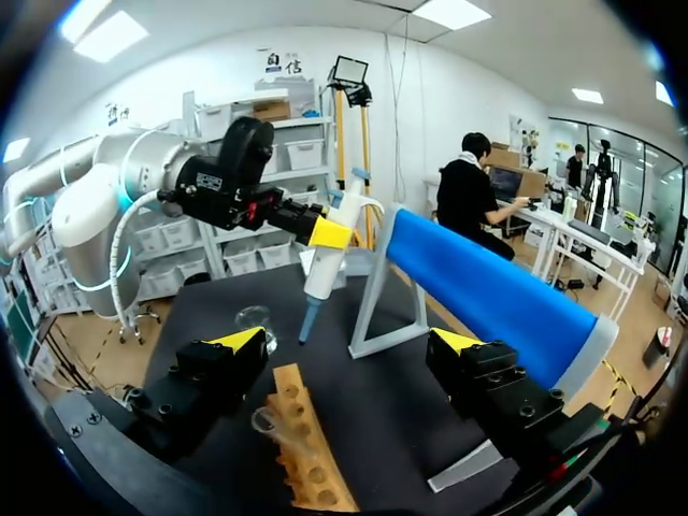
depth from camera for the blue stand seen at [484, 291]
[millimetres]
162
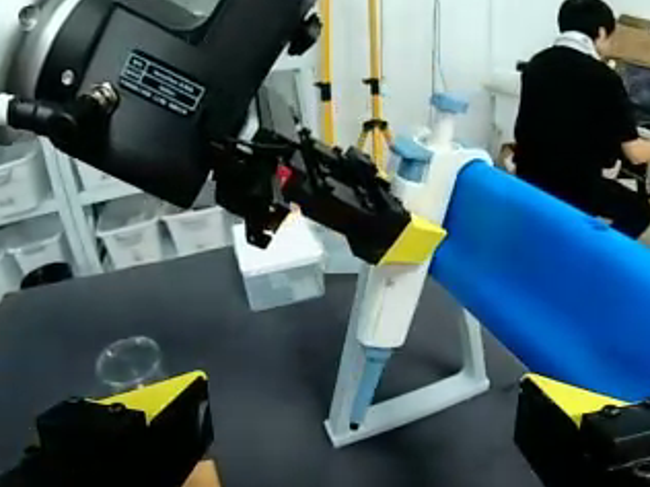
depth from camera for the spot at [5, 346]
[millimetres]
494
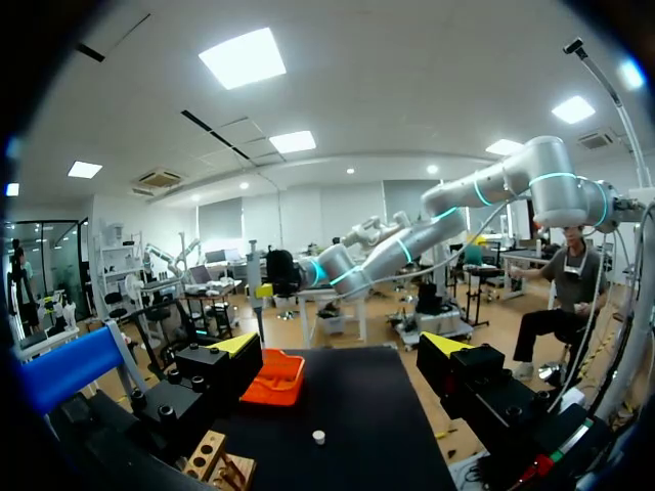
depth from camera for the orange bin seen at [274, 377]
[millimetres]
524
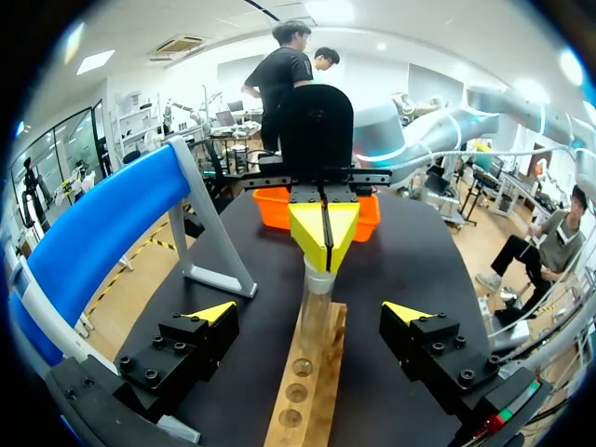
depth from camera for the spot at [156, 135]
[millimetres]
1855
